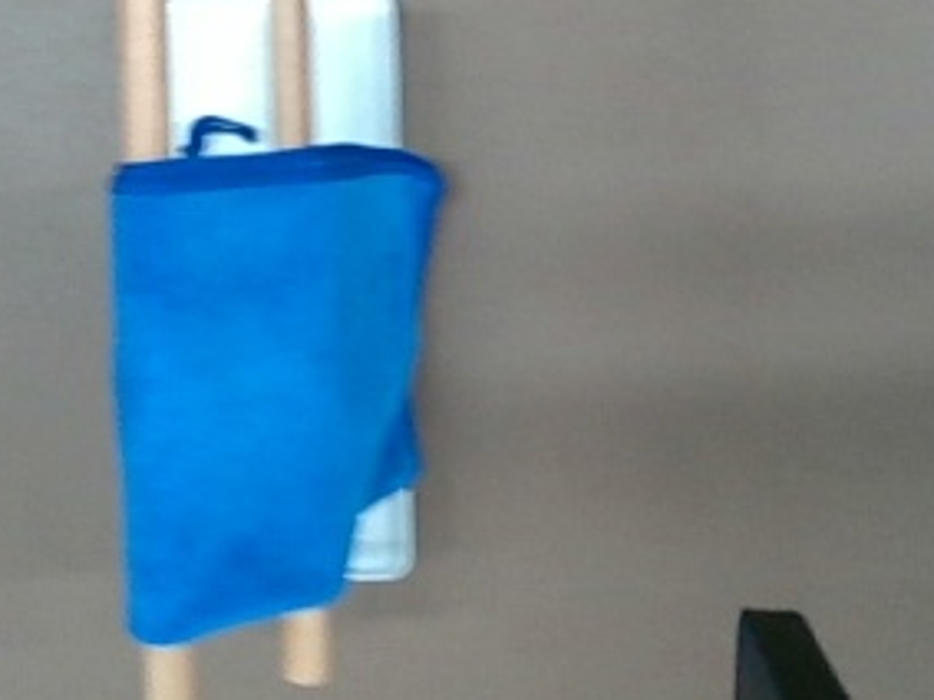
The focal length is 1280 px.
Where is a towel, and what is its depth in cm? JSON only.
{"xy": [272, 272], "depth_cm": 40.6}
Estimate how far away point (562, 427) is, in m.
0.53
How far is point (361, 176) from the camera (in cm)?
43.7
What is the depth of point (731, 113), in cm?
52.0
